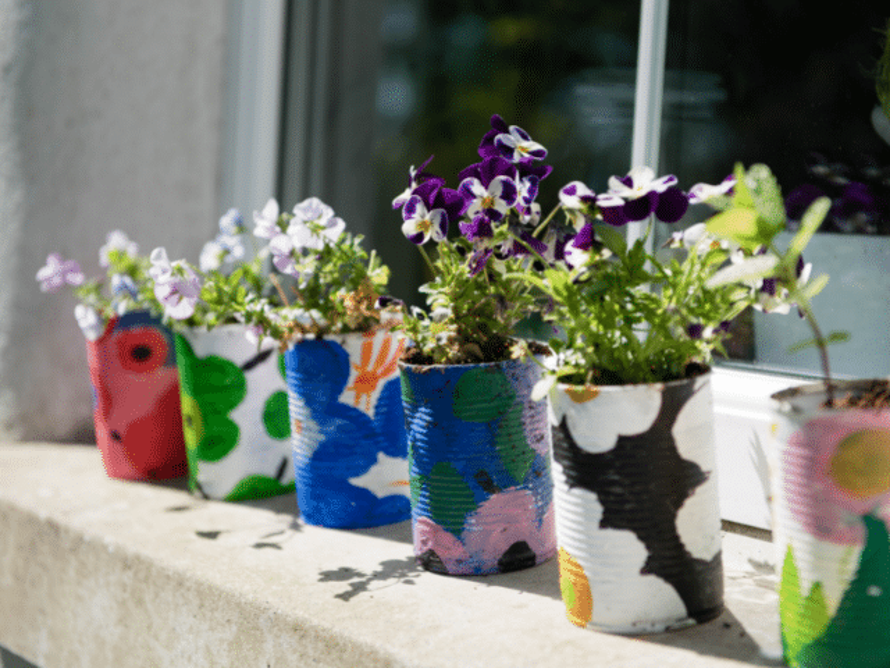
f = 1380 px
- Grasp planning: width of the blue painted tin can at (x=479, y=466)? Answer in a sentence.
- The span of the blue painted tin can at (x=479, y=466) from edge to edge is 0.070 m.
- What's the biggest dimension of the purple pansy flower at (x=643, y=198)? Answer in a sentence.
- The true length of the purple pansy flower at (x=643, y=198), not its pixel size, is 0.040 m.
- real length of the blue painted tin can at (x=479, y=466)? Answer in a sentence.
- The maximum extent of the blue painted tin can at (x=479, y=466) is roughly 0.105 m.
